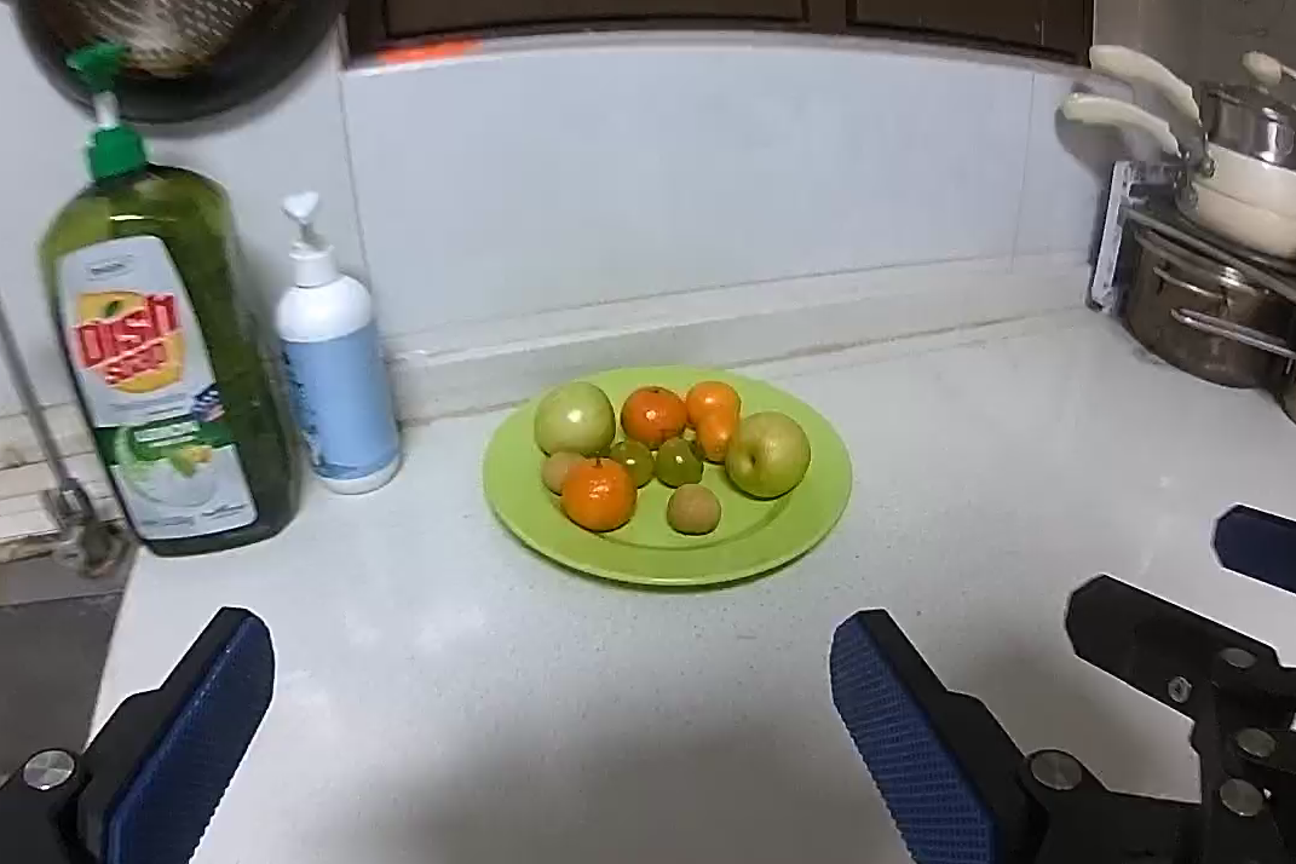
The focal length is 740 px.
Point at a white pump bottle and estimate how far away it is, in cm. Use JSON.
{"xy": [337, 378], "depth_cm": 41.6}
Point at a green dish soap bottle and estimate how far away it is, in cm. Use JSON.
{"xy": [173, 364], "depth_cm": 35.1}
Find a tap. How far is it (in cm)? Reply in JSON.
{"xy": [21, 379], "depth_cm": 36.5}
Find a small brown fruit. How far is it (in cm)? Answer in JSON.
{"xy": [693, 508], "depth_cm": 39.7}
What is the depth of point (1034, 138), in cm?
55.6
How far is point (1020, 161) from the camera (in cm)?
56.6
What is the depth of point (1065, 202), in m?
0.602
